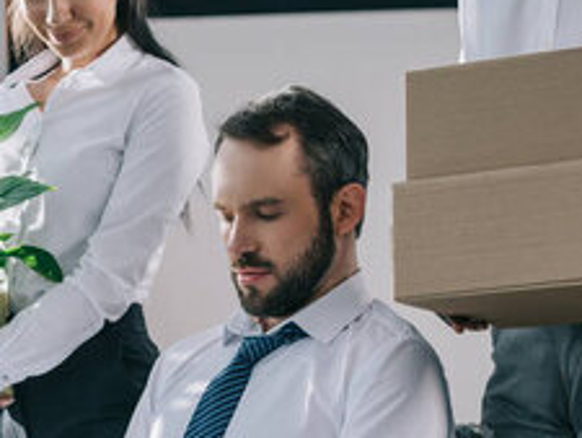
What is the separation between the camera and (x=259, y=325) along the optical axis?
2.37 m

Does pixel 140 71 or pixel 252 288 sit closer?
pixel 252 288

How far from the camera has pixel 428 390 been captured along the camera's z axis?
2.20 m

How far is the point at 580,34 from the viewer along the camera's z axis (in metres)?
2.22

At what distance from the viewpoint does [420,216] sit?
6.59ft

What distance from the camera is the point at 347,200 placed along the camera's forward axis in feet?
7.68

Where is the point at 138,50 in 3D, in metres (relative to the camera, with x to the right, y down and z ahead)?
(-0.23, -0.25, 2.81)

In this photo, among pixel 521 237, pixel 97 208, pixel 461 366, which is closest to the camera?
pixel 521 237

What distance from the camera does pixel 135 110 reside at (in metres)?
2.76

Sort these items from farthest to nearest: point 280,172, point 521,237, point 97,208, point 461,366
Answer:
1. point 461,366
2. point 97,208
3. point 280,172
4. point 521,237

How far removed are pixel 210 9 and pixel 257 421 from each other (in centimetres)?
257

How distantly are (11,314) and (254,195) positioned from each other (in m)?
0.59

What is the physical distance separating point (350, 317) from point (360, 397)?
0.14 metres

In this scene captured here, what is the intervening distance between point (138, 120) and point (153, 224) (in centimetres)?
15

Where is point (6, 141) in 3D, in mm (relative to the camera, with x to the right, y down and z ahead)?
(-433, -119, 2878)

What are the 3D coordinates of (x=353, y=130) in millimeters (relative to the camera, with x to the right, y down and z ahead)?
(77, -109, 2367)

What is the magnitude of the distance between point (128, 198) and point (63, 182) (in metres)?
0.10

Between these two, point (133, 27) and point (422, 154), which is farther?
point (133, 27)

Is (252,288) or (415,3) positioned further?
(415,3)

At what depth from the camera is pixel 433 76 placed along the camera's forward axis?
80.3 inches

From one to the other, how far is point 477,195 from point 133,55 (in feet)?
3.08

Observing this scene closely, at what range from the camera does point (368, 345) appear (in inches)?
88.6

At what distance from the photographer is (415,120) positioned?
2.05 metres
